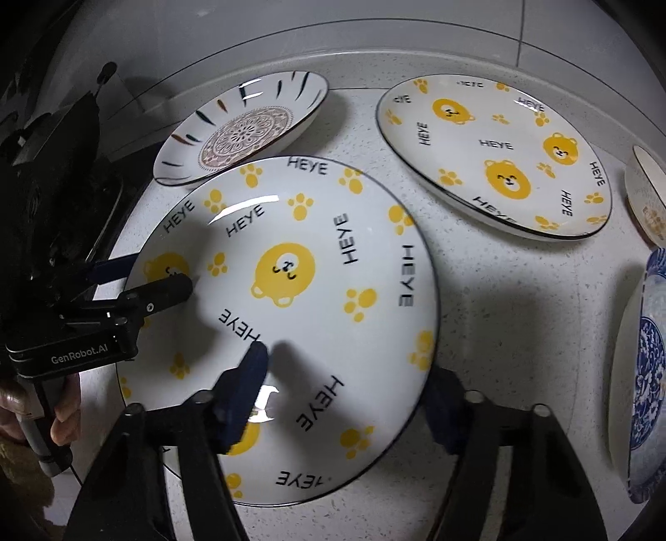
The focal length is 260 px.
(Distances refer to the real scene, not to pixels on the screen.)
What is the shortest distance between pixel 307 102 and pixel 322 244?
172 millimetres

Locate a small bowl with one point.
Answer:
[647,195]

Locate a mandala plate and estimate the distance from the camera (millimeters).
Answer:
(246, 133), 219 millimeters

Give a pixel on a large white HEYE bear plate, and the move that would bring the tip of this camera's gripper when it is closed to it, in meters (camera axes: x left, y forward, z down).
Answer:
[291, 308], offset (0.024, 0.005, -0.021)

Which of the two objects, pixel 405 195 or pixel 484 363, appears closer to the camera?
pixel 484 363

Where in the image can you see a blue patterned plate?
(644,374)

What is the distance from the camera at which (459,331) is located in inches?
4.63

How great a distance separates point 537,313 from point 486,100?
20.4 cm

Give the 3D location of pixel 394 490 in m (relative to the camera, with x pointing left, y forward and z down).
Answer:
(-0.029, 0.091, 0.104)

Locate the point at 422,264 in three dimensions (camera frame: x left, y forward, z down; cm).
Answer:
(-3.8, 10.6, -0.7)

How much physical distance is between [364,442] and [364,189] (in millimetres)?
119

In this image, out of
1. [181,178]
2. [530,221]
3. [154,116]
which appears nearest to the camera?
[530,221]

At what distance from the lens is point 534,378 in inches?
3.83

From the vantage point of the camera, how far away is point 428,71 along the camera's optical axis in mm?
186

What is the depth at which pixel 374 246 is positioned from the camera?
12.7 centimetres

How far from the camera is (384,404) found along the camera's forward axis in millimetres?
92

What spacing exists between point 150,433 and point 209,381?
73 millimetres

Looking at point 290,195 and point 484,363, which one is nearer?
point 484,363

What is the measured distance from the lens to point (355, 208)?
0.13 meters

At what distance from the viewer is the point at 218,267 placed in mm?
154

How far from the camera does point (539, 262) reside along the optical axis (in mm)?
120
